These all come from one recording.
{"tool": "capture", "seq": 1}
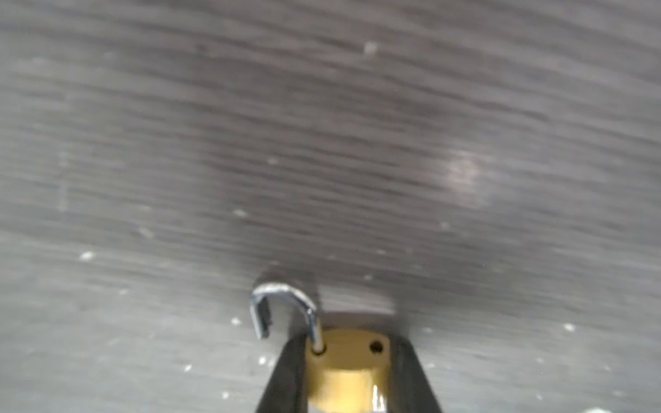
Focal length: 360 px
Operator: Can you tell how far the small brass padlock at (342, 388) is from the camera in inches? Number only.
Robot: 3.2
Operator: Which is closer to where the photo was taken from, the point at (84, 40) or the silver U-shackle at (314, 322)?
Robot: point at (84, 40)
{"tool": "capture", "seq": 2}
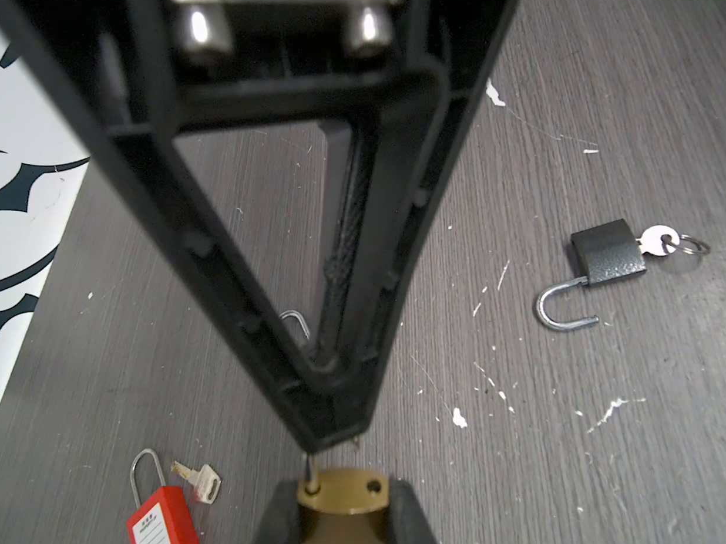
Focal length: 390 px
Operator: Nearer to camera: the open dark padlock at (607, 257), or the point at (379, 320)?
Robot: point at (379, 320)
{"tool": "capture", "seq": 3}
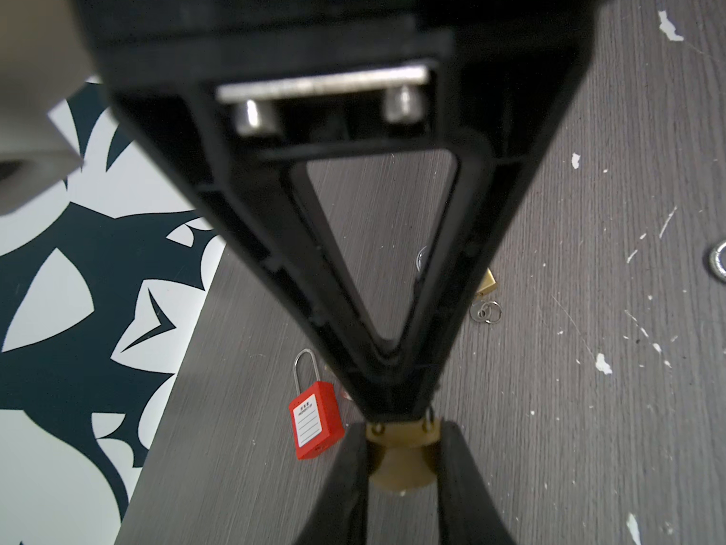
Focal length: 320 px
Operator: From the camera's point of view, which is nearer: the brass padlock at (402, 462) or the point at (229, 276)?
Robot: brass padlock at (402, 462)
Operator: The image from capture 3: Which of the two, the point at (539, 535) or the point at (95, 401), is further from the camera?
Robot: point at (95, 401)
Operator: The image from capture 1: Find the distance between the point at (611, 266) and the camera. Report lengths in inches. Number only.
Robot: 3.2
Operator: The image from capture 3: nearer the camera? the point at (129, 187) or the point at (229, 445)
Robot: point at (229, 445)
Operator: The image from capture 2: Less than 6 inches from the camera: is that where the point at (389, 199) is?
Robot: Yes.
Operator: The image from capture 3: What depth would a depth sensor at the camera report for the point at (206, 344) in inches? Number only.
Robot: 18.8
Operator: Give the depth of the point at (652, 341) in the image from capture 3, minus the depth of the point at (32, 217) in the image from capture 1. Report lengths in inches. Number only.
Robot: 3.4
